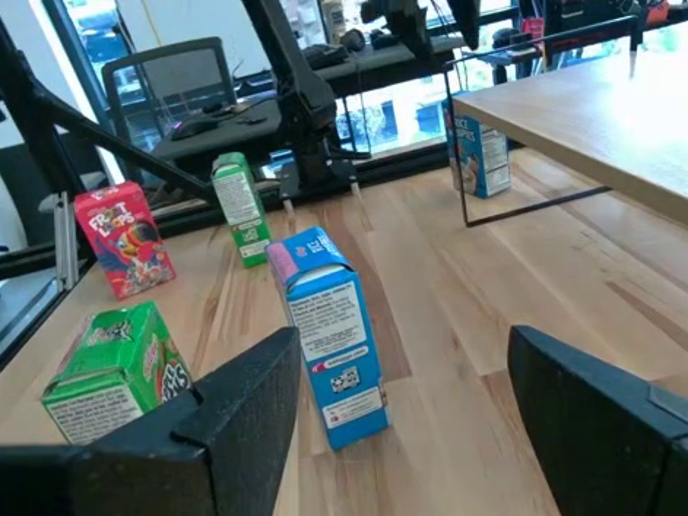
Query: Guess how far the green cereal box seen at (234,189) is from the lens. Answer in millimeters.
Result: That's 537 mm.
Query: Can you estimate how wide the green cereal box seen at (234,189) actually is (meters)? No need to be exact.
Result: Approximately 0.04 m.
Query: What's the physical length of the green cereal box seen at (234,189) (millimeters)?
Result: It's about 136 mm long.
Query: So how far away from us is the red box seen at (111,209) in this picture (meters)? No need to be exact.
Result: Depth: 0.55 m.
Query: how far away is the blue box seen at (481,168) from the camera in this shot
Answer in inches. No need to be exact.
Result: 23 in.
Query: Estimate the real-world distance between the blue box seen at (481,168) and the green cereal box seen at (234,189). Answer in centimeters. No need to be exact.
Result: roughly 30 cm
